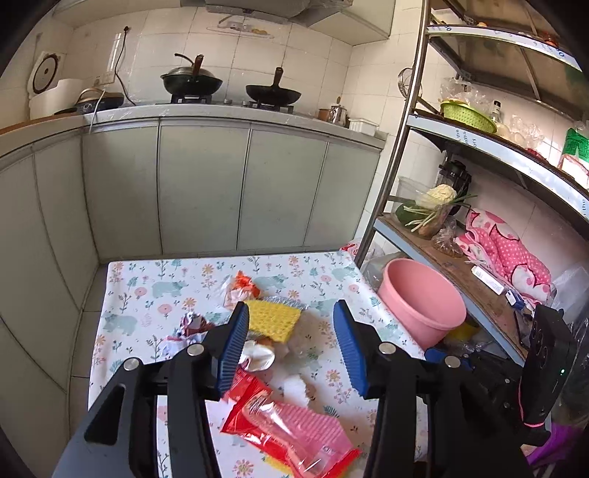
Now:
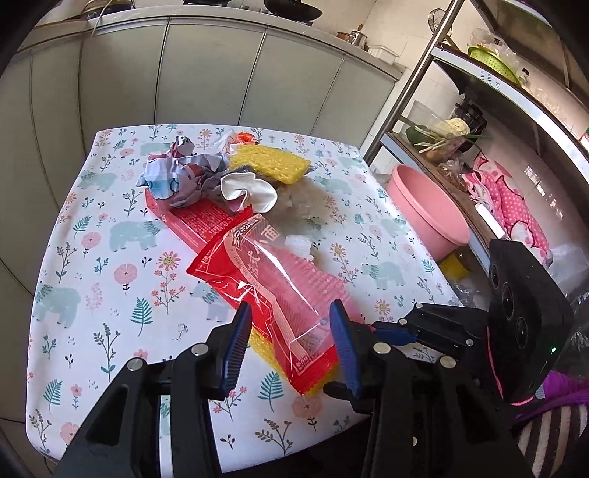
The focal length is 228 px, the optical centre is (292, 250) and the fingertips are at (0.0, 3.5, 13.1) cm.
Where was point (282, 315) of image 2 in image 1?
[295, 455]
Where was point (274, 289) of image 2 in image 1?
[286, 437]
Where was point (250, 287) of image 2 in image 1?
[268, 437]
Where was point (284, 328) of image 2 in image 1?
[297, 463]
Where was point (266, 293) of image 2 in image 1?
[281, 440]
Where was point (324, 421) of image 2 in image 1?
out of view
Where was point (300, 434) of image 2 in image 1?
out of view
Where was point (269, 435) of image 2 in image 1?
out of view
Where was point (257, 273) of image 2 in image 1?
[271, 428]
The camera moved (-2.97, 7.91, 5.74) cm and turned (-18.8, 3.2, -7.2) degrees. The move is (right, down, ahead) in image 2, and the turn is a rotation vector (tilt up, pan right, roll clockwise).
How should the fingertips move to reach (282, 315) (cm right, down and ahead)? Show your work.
Match in image 1: (295, 455)
Lens distortion: too large to triangulate
Depth by eye ≈ 14.2 cm
Right of the camera ≈ -0.7 cm
Down from the camera ≈ 4.2 cm
Offset = (right, down, depth) - fingertips = (-0.7, 4.2, 14.2) - (0.0, 3.5, 13.1) = (-0.7, 0.7, 1.1) cm
Would the fingertips close on that exact spot? maybe
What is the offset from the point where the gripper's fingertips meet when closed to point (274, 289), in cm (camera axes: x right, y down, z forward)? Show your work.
Match in image 1: (286, 437)
Lens distortion: too large to triangulate
Depth by eye ≈ 15.1 cm
Right of the camera = (x - centre x) · depth / focal length = (274 - 292) · 15.1 / 228 = -1.2 cm
Down from the camera = (y - centre y) · depth / focal length = (289 - 250) · 15.1 / 228 = 2.6 cm
Offset = (right, down, depth) - fingertips = (-1.2, 2.6, 15.1) - (0.0, 3.5, 13.1) = (-1.2, -0.9, 2.0) cm
Would the fingertips close on that exact spot? no
